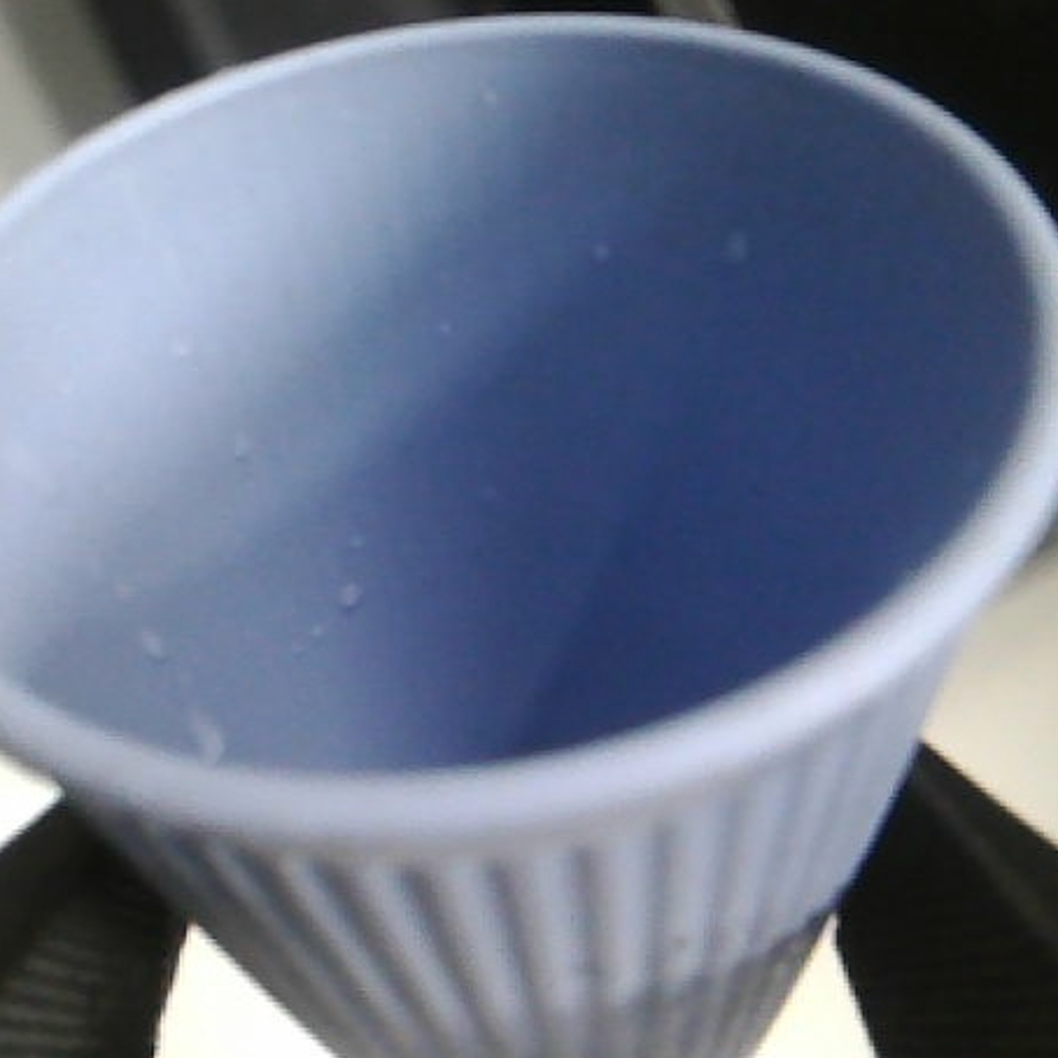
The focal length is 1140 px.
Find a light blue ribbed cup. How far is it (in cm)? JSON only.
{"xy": [464, 471], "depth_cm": 12.8}
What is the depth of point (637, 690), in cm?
14.0
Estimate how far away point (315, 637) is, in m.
0.128
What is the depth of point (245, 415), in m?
0.113
